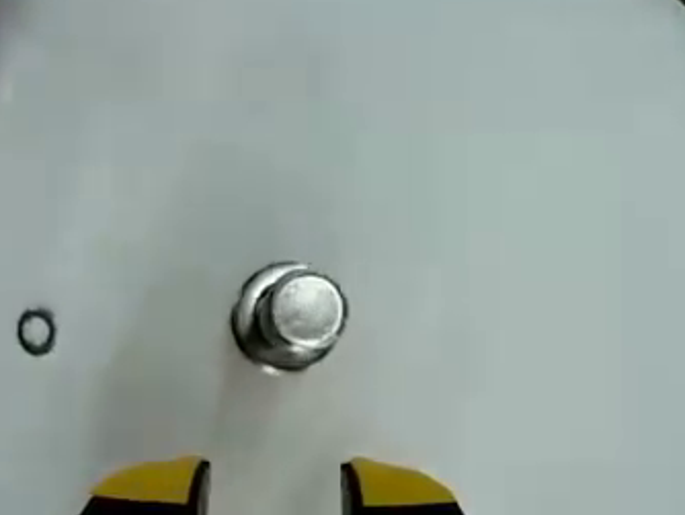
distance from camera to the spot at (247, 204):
160 mm
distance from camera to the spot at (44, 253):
140 mm
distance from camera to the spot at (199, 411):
143 mm
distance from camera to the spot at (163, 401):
140 mm
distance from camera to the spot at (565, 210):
190 mm
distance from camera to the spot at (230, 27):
174 mm
